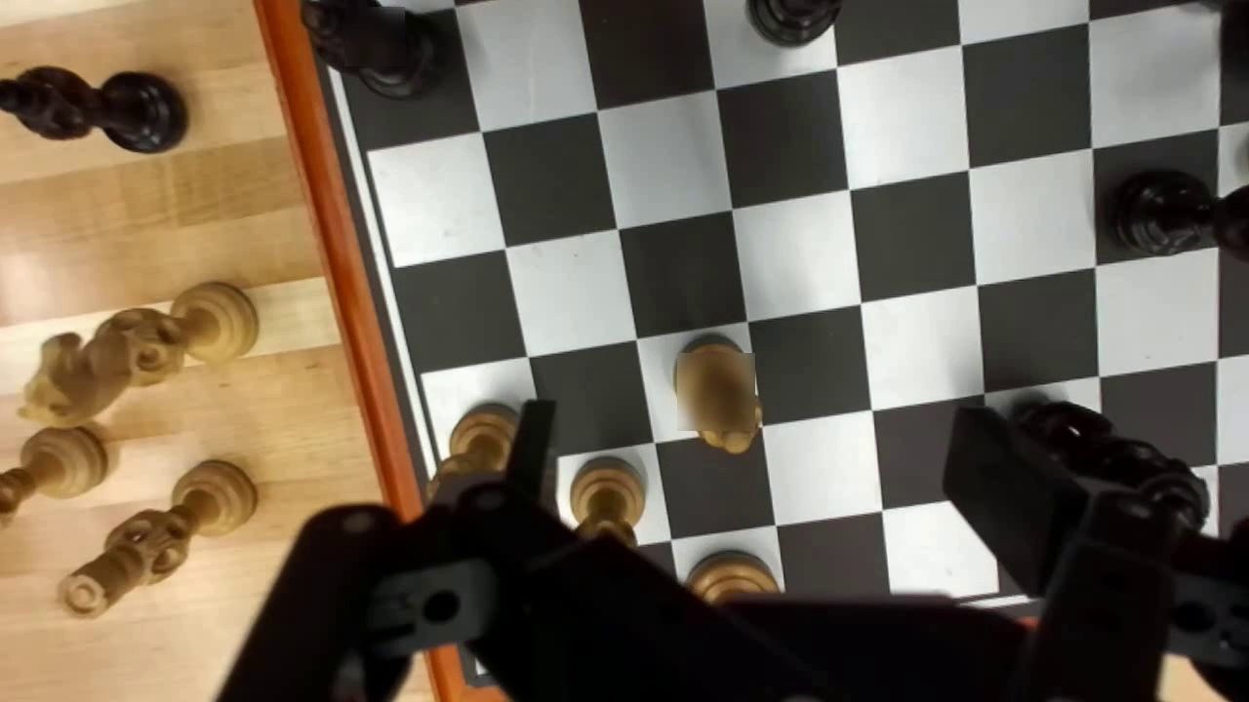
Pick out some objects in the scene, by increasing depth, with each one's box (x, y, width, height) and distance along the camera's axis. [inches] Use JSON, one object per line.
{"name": "wooden chess piece", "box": [19, 283, 240, 145], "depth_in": 8.0}
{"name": "black chess piece", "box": [301, 0, 143, 99], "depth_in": 8.2}
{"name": "wooden chess piece", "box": [674, 335, 87, 119], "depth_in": 8.8}
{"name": "black chess piece", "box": [1016, 402, 195, 127], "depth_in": 8.9}
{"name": "black chess piece", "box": [1109, 171, 140, 89], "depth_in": 8.9}
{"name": "chess board", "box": [318, 0, 931, 611], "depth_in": 9.6}
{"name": "black chess piece", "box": [0, 66, 187, 88], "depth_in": 9.7}
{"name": "wooden chess piece", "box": [427, 404, 91, 96], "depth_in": 10.1}
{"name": "wooden chess piece", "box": [570, 456, 75, 90], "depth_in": 10.2}
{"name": "wooden chess piece", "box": [0, 428, 108, 99], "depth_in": 11.1}
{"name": "wooden chess piece", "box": [59, 460, 199, 158], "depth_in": 11.2}

